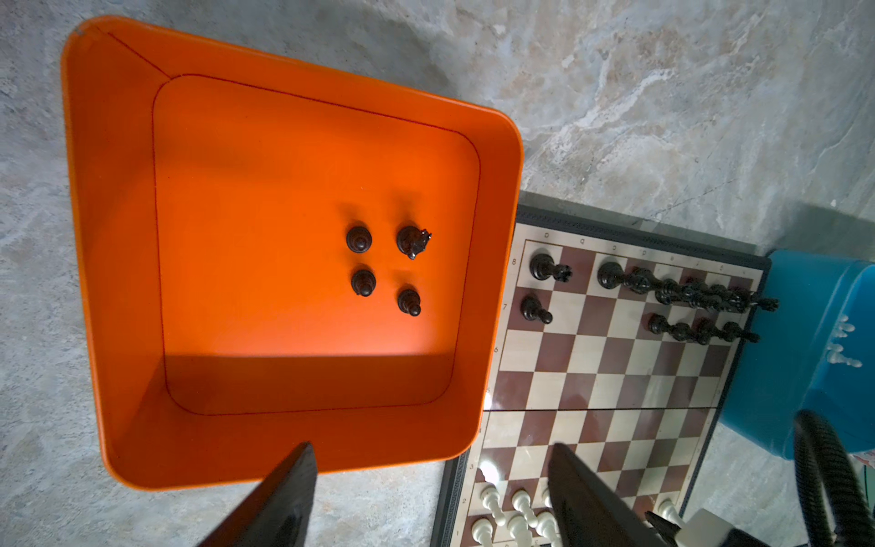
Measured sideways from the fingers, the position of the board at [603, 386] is 14.9 centimeters right.
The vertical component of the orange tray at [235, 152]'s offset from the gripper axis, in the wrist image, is 7.1 centimeters up.
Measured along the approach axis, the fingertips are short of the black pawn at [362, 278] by 11.4 centimeters.
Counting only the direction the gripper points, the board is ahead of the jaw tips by 13.5 centimeters.
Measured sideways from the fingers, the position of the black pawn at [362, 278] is 4.1 centimeters left.
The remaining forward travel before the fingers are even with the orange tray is 12.1 centimeters.
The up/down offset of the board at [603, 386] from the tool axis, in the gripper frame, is 10.6 centimeters down.
